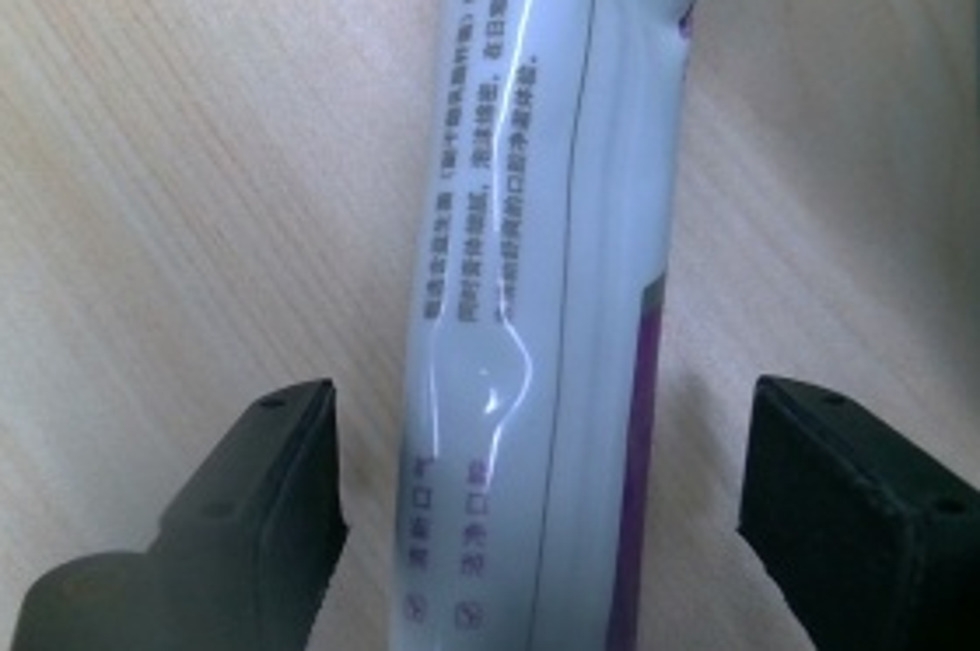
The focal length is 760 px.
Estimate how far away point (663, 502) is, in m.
0.118
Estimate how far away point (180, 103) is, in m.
0.114
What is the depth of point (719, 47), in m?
0.116
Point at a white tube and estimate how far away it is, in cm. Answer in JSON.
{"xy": [533, 316], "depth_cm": 8.8}
